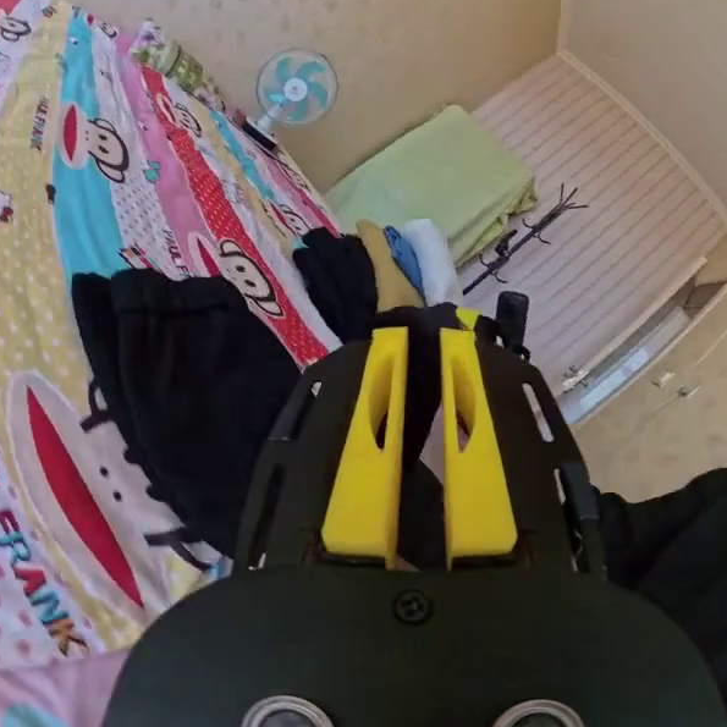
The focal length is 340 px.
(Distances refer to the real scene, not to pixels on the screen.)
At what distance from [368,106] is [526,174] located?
1311mm

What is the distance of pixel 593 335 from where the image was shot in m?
2.505

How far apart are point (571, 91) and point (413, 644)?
13.010 ft

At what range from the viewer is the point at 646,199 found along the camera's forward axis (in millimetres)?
2172

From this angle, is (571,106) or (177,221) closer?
(177,221)

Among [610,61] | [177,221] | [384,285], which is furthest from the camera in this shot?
[610,61]

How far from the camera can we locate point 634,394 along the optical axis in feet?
5.086

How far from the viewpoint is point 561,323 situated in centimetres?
259.9

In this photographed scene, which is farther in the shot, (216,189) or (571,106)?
(571,106)

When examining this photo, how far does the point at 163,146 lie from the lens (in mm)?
688

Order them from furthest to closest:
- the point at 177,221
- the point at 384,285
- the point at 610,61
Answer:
the point at 610,61 → the point at 384,285 → the point at 177,221

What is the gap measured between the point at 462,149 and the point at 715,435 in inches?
99.46

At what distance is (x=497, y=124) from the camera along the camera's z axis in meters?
2.567

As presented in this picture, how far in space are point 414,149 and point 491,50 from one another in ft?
3.614

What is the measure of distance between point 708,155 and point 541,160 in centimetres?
160.3

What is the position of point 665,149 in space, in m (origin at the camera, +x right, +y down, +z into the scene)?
(2.788, -2.042, 2.009)

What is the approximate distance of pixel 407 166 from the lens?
7.909 feet

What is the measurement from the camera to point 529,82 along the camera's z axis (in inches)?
93.92

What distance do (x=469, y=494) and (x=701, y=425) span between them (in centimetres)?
151.6

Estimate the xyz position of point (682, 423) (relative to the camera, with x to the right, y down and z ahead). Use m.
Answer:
(1.288, 0.281, 1.006)

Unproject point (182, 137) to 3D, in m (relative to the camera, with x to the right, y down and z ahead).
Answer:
(-0.567, -0.639, 0.822)

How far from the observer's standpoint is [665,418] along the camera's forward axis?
1.135 m

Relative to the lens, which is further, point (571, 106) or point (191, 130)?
point (571, 106)
